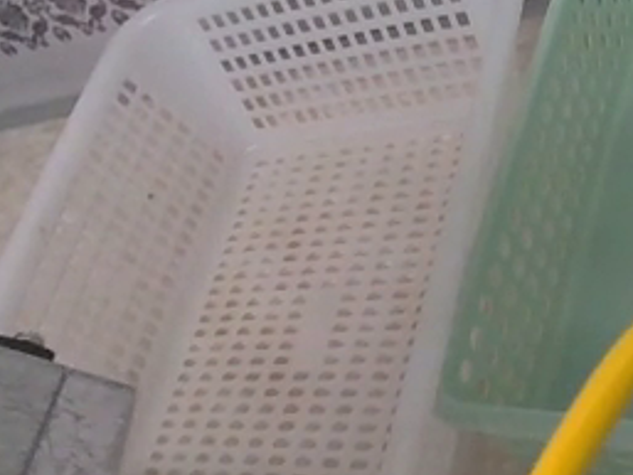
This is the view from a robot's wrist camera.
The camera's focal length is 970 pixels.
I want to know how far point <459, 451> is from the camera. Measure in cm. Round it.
43 centimetres.
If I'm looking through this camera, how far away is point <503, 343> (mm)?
399 millimetres.
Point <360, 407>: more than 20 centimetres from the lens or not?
Yes.
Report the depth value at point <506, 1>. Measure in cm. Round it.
44 centimetres.
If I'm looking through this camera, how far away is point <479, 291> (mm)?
386 millimetres.
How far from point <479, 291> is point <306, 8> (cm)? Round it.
23 centimetres.
